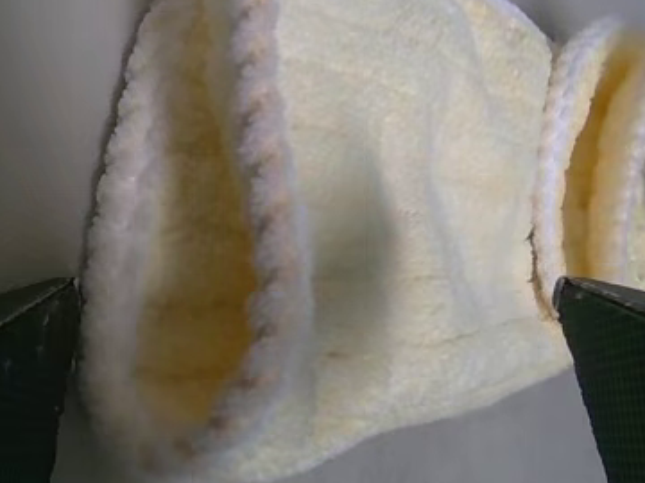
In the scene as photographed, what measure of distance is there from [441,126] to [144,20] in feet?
0.231

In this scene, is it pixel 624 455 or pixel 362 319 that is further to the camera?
pixel 362 319

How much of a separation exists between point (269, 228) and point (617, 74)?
18.2 cm

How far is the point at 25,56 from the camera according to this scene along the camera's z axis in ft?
0.296

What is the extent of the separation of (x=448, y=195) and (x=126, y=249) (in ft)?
0.266

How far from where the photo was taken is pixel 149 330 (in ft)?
0.312

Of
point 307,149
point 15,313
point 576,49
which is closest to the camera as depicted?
point 15,313

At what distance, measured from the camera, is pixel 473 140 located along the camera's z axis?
6.59 inches

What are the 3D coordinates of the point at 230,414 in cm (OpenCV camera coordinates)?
(-1.1, 2.1, 8.3)

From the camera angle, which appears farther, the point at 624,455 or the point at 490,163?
the point at 490,163

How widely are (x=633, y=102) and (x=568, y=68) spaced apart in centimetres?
2.7

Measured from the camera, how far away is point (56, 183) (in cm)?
9.1

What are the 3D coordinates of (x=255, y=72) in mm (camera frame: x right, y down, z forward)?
(-9, -22, 91)

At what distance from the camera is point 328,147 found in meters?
0.110

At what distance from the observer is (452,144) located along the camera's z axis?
6.22 inches

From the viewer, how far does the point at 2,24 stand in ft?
0.289

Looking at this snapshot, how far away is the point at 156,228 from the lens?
9.8 centimetres

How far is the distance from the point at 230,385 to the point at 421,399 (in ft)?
0.201

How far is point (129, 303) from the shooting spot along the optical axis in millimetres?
94

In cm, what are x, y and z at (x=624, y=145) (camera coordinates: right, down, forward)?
(9.1, -2.9, 22.3)

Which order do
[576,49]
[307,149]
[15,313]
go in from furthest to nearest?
[576,49]
[307,149]
[15,313]

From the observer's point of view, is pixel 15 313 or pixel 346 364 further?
pixel 346 364
